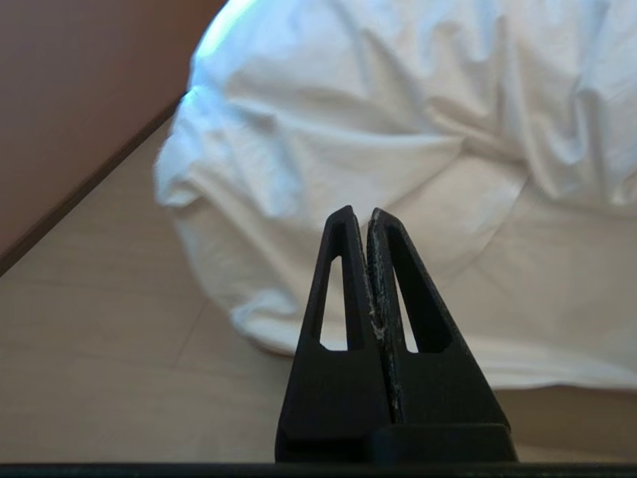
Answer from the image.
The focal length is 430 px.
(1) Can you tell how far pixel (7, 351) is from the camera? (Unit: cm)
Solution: Looks like 95.5 cm.
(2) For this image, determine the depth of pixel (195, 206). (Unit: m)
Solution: It's 0.510 m away.
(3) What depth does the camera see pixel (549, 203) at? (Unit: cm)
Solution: Roughly 40.8 cm.
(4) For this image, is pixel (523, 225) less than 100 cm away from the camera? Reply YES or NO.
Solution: YES
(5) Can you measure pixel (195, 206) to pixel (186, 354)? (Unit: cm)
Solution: Approximately 53.3 cm.
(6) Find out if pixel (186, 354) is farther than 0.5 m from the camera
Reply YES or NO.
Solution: YES
